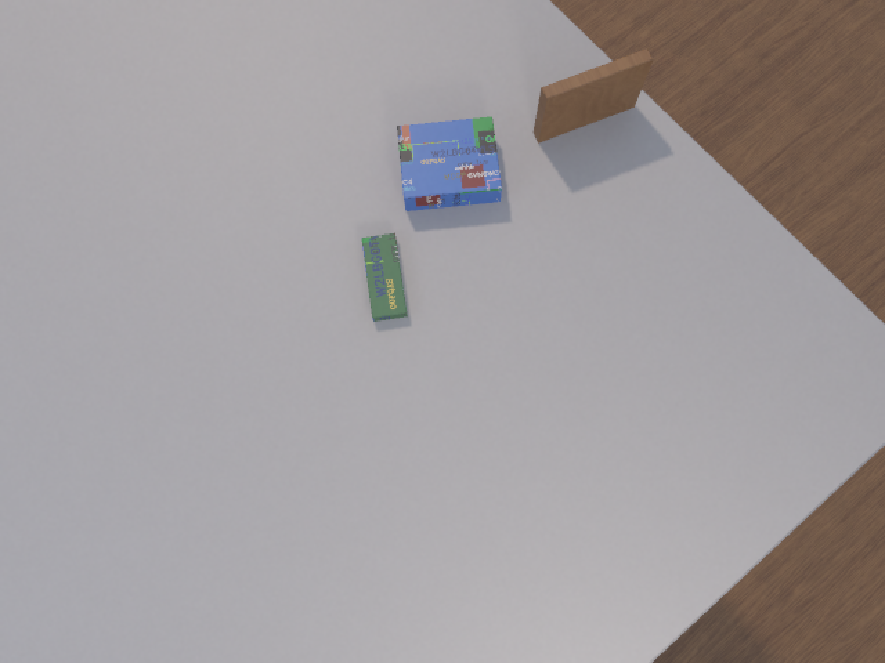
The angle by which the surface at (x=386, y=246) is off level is 0 deg.
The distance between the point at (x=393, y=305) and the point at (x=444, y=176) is 0.119 meters.
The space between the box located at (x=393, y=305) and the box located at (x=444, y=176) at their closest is 0.026 meters.
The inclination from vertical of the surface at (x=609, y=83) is 1 deg.
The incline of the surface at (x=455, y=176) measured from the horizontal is 0 deg.
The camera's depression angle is 74 deg.
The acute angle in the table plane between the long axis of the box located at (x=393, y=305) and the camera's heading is 5 deg.
